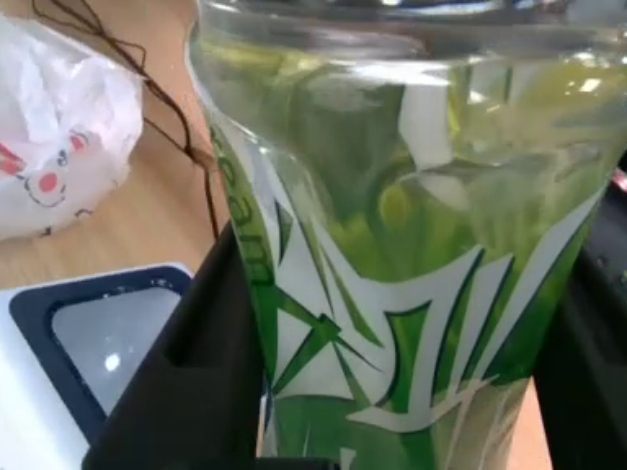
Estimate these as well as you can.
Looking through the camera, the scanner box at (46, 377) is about 20.3 cm away.
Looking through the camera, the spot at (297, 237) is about 7.8 cm away.
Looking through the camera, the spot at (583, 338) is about 8.2 cm away.
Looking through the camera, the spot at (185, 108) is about 65.3 cm away.
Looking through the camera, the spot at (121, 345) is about 24.6 cm away.
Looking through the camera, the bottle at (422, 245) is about 7.3 cm away.
